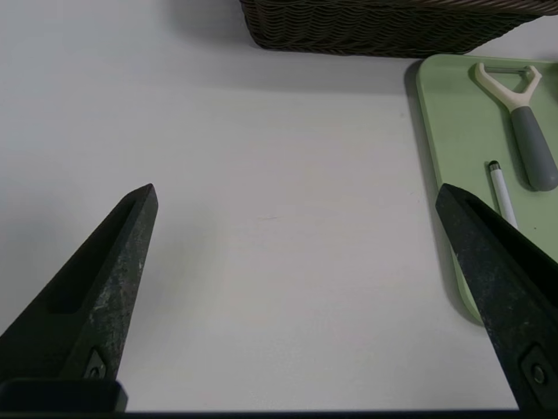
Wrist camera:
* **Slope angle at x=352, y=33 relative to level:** 73°
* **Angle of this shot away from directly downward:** 23°
